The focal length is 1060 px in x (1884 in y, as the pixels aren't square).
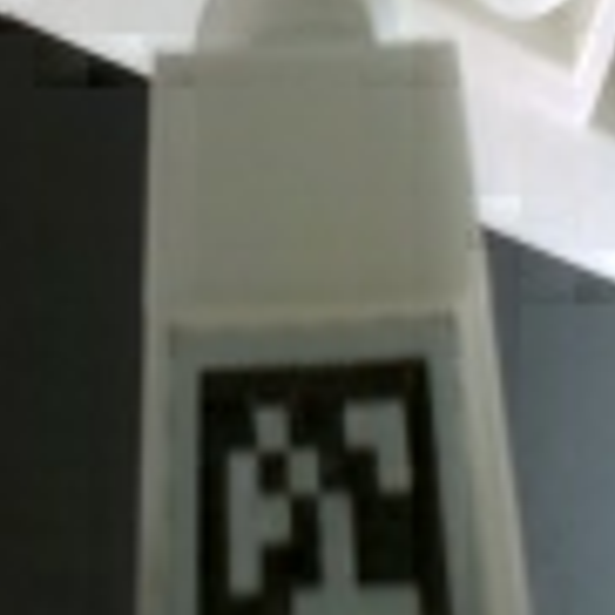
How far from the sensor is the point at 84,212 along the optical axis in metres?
0.27

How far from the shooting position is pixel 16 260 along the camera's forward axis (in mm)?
275

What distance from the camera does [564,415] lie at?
301mm

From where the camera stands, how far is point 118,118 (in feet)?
0.85

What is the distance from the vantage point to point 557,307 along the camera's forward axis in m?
0.29

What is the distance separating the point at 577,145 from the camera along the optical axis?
234mm

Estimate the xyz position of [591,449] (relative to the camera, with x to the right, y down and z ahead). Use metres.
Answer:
(0.080, 0.022, 0.307)

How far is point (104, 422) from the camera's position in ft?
0.97

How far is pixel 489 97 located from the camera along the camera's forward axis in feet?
0.75

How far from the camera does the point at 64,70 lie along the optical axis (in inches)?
10.03
